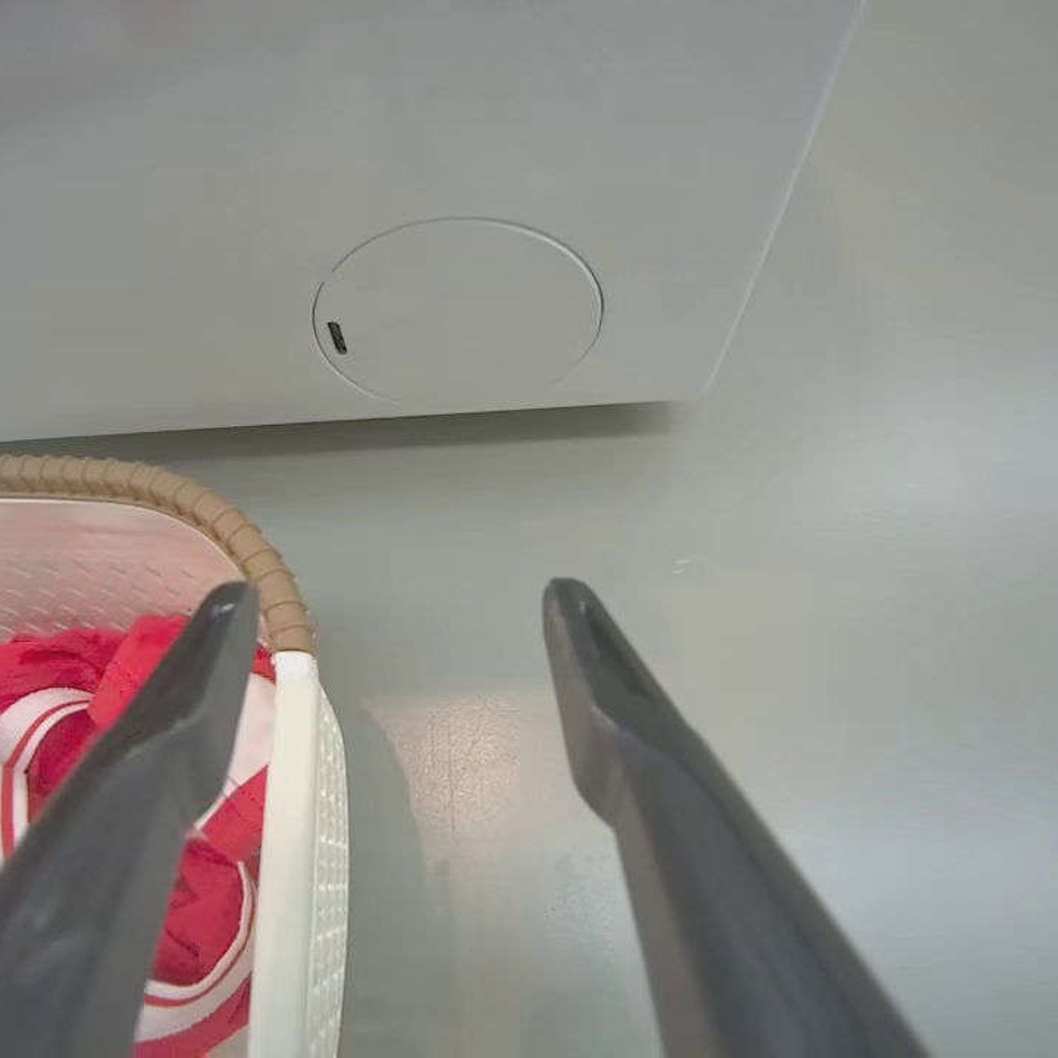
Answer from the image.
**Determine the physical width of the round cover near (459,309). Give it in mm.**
My estimate is 108 millimetres.

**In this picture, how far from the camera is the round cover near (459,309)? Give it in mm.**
It's 272 millimetres away.

